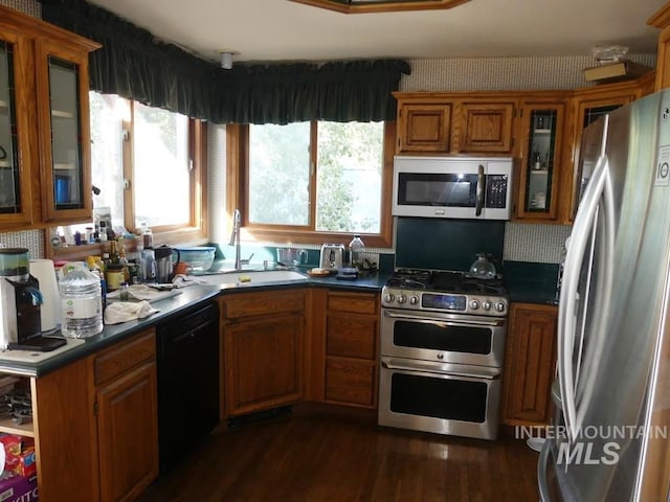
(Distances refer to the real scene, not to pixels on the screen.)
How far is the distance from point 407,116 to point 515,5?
3.25ft

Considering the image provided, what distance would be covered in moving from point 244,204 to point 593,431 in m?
3.23

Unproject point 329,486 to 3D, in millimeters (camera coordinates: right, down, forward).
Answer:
(-29, 1205, 2525)

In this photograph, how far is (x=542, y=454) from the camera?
5.12 feet

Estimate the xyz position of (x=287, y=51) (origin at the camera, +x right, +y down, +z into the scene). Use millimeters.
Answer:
(-321, -1345, 3336)

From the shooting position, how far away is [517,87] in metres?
3.34

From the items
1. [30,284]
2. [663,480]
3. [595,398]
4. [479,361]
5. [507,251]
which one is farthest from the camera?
[507,251]

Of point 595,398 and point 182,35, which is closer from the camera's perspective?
point 595,398

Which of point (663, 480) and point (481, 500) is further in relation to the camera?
point (481, 500)

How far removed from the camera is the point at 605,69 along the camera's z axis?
2.77 meters

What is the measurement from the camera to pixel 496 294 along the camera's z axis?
2885 mm

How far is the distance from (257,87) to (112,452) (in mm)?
2622

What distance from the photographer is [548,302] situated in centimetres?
289

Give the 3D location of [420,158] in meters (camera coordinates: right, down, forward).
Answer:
(0.55, -0.59, 3.17)

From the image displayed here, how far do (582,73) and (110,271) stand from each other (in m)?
3.13

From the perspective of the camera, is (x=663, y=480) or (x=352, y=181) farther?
(x=352, y=181)

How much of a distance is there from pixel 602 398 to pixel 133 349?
178cm

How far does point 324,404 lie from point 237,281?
3.27ft

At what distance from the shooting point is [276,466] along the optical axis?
8.80 ft

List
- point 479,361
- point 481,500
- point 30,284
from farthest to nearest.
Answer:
point 479,361 → point 481,500 → point 30,284

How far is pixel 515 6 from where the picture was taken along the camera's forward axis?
7.75 ft

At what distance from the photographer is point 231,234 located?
3.74 metres

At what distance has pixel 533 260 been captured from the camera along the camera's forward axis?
11.3 ft
